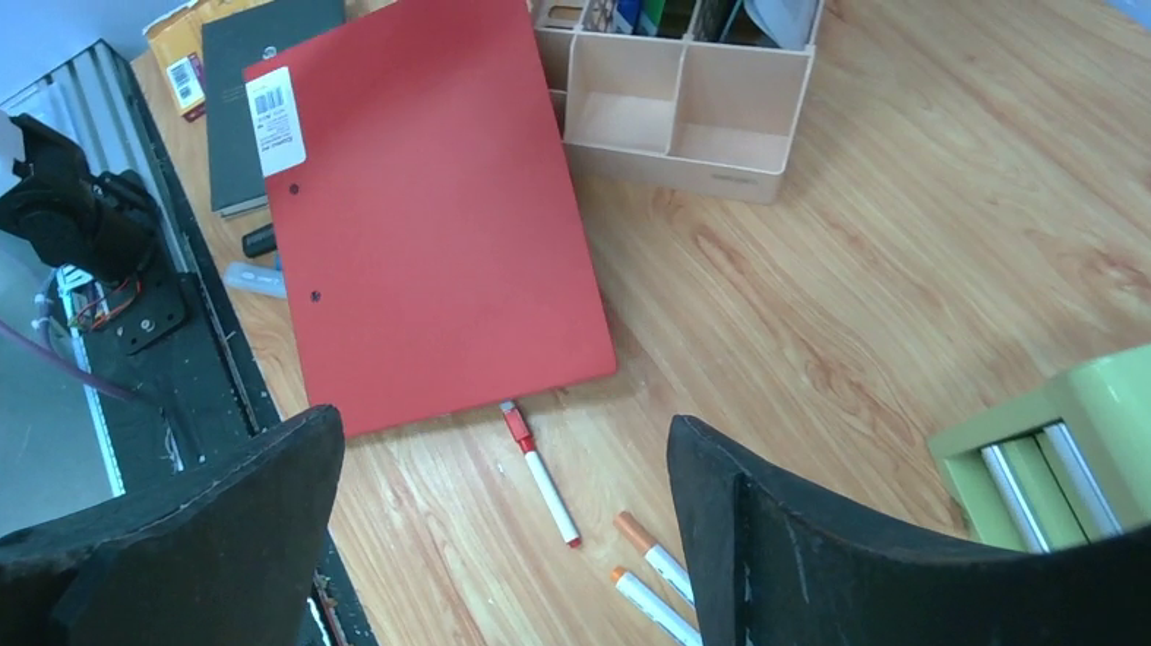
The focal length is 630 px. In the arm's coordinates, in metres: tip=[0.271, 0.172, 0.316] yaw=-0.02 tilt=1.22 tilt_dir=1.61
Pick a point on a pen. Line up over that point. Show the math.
Pen: at (514, 420)
Spot straight below the gripper: (605, 518)
Error right in the image ≈ -0.062 m
Error up in the image ≈ 0.071 m
Image right, in the arm's axes = (cos(yaw), sin(yaw)) = (cos(-0.02), sin(-0.02)) = (1.000, -0.020)
Image up, in the arm's axes = (-sin(yaw), cos(yaw)) = (0.020, 1.000)
Move = error right × image right + error up × image up = -0.062 × (1.000, -0.020) + 0.071 × (0.020, 1.000) = (-0.061, 0.072) m
Goal = tip + move = (0.271, 0.172) + (-0.061, 0.072) = (0.210, 0.244) m
Length of the move = √((-0.061)² + 0.072²) = 0.094 m
Lined up to begin with (within 0.02 m)? 0.094 ≥ 0.02, so no
